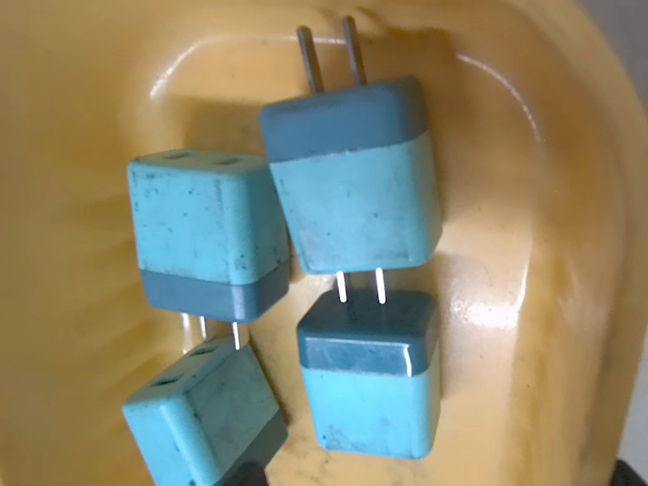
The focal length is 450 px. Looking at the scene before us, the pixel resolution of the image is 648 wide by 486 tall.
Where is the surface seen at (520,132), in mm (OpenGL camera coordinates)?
(56, 30, -121)

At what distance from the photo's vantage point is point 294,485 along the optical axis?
7.97 inches

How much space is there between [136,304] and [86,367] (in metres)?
0.023

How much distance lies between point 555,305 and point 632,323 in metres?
0.061

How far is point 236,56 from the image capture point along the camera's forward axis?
0.149 metres

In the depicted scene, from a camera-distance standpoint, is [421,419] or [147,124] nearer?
[421,419]

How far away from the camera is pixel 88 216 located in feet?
0.553

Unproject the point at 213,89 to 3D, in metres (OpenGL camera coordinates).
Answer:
(-0.033, 0.045, -0.156)

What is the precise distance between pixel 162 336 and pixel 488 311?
0.407ft

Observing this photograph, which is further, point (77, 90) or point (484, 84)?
point (77, 90)

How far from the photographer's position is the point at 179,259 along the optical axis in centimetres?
14.5

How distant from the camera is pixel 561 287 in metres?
0.122

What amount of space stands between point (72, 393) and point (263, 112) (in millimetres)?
112

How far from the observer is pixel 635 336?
68 millimetres

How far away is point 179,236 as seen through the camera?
0.468ft

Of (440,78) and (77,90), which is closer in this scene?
(440,78)

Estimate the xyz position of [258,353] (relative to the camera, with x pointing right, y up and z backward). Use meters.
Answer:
(-0.022, -0.039, -0.184)

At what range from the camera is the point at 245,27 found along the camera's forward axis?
14.3cm

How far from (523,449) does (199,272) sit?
11.8cm

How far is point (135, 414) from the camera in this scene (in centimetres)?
15.9
